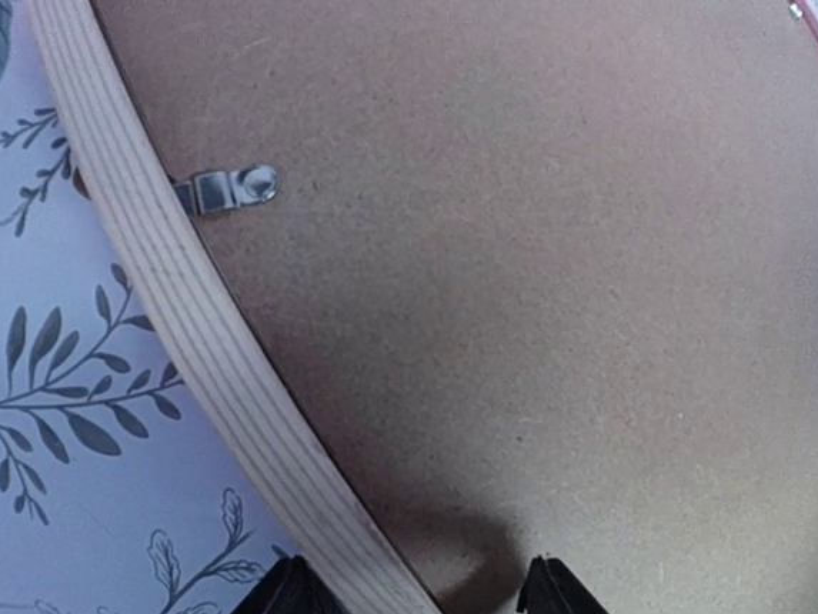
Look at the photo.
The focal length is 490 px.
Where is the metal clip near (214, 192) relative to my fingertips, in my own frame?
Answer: 1.6 inches left / 3.0 inches up / 1.1 inches forward
